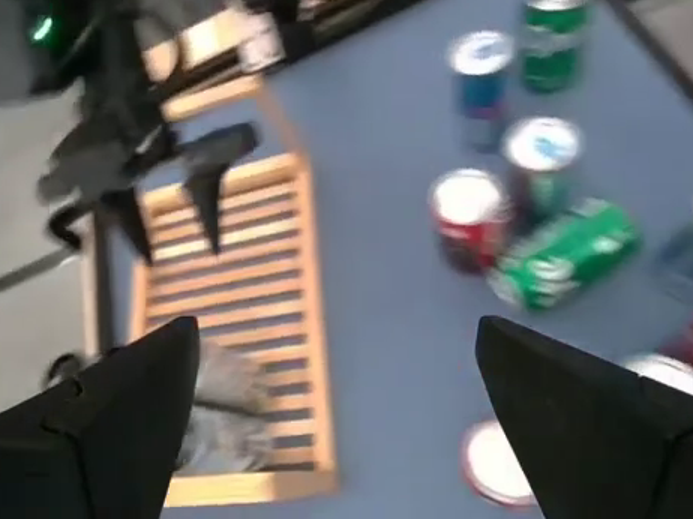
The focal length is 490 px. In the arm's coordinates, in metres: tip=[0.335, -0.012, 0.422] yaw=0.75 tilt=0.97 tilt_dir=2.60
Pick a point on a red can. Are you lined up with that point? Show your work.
Red can: pixel (467, 194)
Going straight down, the gripper lands at: (469, 488)
Offset right in the image ≈ 0.042 m
Offset up in the image ≈ 0.224 m
Image right, in the arm's axes = (cos(yaw), sin(yaw)) = (cos(0.75), sin(0.75)) = (0.732, 0.682)
Image up, in the arm's axes = (-sin(yaw), cos(yaw)) = (-0.682, 0.732)
Move = offset right * image right + offset up * image up = 0.042 * (0.732, 0.682) + 0.224 * (-0.682, 0.732) = (-0.122, 0.193) m
Goal = tip + move = (0.335, -0.012) + (-0.122, 0.193) = (0.213, 0.181) m
Length of the move = sqrt((-0.122)^2 + 0.193^2) = 0.228 m
Lined up (within 0.02 m)? 0.228 >= 0.02, so no
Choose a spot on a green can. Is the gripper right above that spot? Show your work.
Green can: pixel (578, 248)
Going straight down, the gripper lands at: (469, 488)
Offset right in the image ≈ 0.126 m
Offset up in the image ≈ 0.192 m
Image right, in the arm's axes = (cos(yaw), sin(yaw)) = (cos(0.75), sin(0.75)) = (0.732, 0.682)
Image up, in the arm's axes = (-sin(yaw), cos(yaw)) = (-0.682, 0.732)
Move = offset right * image right + offset up * image up = 0.126 * (0.732, 0.682) + 0.192 * (-0.682, 0.732) = (-0.039, 0.226) m
Goal = tip + move = (0.335, -0.012) + (-0.039, 0.226) = (0.296, 0.214) m
Length of the move = sqrt((-0.039)^2 + 0.226^2) = 0.229 m
Lined up (within 0.02 m)? 0.229 >= 0.02, so no
